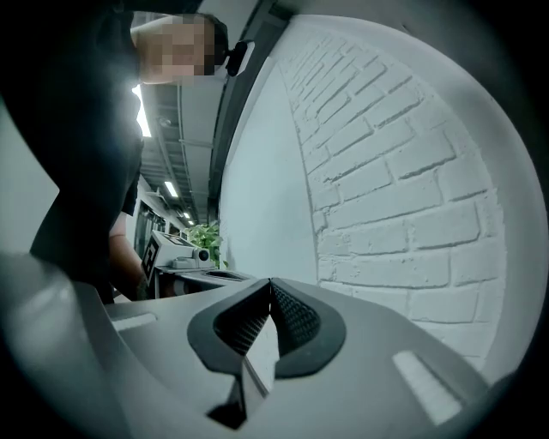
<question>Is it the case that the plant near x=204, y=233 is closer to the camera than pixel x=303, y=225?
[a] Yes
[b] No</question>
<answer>b</answer>
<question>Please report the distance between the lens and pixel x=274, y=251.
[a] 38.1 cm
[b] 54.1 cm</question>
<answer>b</answer>
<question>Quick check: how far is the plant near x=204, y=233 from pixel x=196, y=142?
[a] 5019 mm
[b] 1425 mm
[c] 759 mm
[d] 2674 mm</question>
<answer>b</answer>
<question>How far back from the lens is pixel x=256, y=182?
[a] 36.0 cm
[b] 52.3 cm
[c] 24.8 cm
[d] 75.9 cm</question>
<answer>d</answer>
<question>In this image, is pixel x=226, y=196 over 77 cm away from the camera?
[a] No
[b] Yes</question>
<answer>b</answer>
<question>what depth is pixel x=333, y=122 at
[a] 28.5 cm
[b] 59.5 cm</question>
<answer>a</answer>
